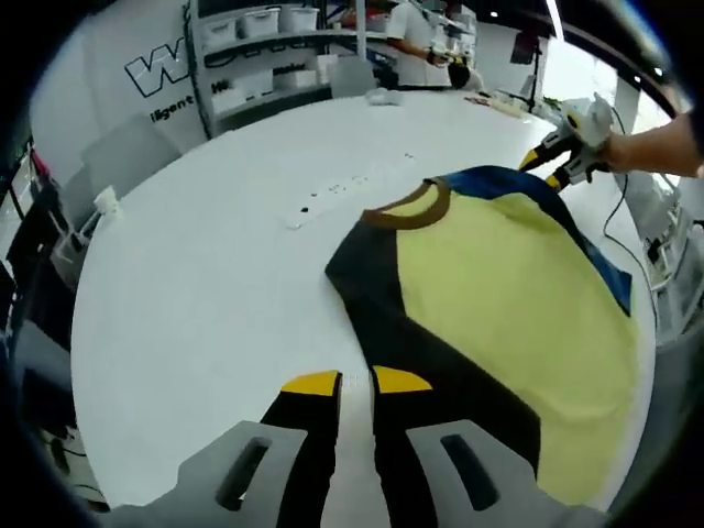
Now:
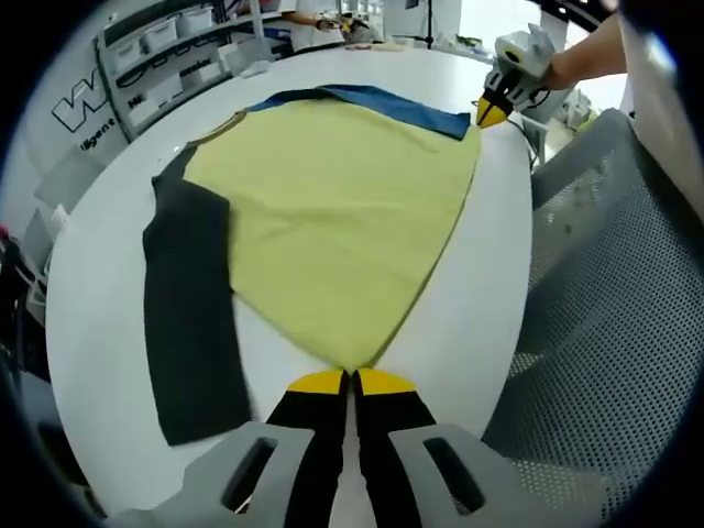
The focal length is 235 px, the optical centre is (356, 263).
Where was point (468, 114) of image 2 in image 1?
[632, 279]
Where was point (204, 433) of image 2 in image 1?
out of view
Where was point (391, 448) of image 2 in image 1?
on the gripper
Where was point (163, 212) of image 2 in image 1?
hidden
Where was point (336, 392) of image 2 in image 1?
on the gripper
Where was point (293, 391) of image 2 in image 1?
on the gripper
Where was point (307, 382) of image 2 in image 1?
on the gripper
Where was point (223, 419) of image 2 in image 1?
out of view
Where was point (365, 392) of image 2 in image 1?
on the gripper
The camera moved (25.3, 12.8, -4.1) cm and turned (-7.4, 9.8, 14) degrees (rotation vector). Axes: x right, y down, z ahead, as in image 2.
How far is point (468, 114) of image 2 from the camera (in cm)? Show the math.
Same point in image 1: (632, 279)
Lens distortion: too large to triangulate
Estimated depth ≈ 29.0 cm
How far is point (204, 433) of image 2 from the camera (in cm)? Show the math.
Same point in image 1: out of view, so can't triangulate
Estimated depth ≈ 9.8 cm
